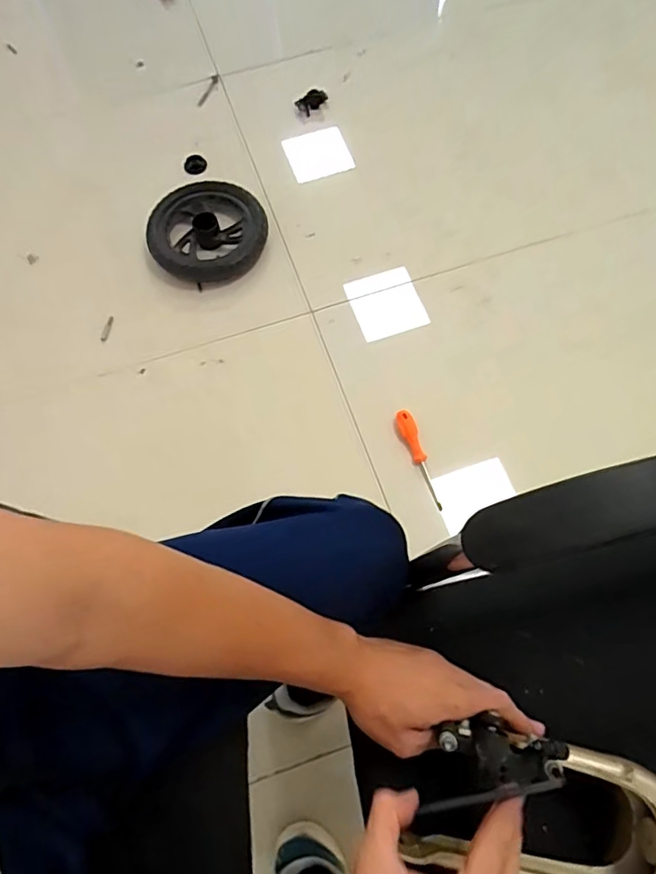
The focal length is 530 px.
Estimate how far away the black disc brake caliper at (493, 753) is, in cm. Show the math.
Edge pixels: (436, 727), (562, 780)
Real size ~ 10.0 cm
Size in pixels = sqrt((562 - 436)**2 + (780 - 727)**2) = 137 px
Depth = focal length * real size / size in pixels = 530 * 10.0 / 137 = 38.7 cm
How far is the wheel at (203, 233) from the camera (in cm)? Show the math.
Edge pixels: (145, 233), (268, 233)
Real size ~ 28.3 cm
Size in pixels = 268 - 145 = 123 px
Depth = focal length * real size / size in pixels = 530 * 28.3 / 123 = 121.9 cm
